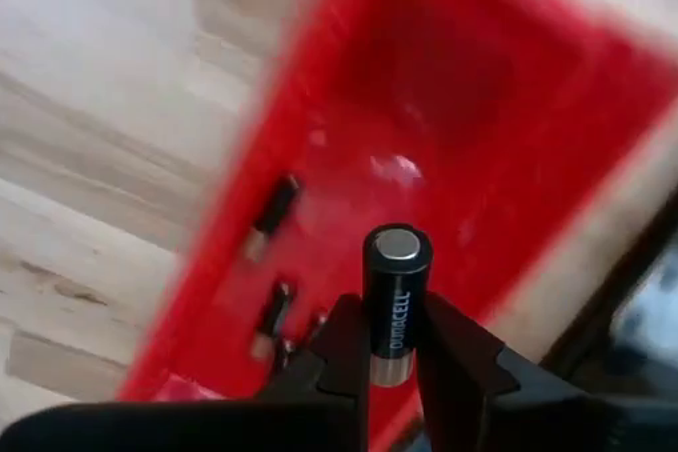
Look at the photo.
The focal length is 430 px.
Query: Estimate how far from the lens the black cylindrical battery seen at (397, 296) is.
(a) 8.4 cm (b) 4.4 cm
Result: (a) 8.4 cm
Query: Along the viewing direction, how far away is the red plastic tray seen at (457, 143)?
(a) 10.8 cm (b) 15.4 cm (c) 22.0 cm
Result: (c) 22.0 cm
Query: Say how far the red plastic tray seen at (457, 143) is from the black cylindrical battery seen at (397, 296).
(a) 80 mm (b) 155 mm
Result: (b) 155 mm
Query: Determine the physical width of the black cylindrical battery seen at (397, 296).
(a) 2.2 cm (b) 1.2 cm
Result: (b) 1.2 cm
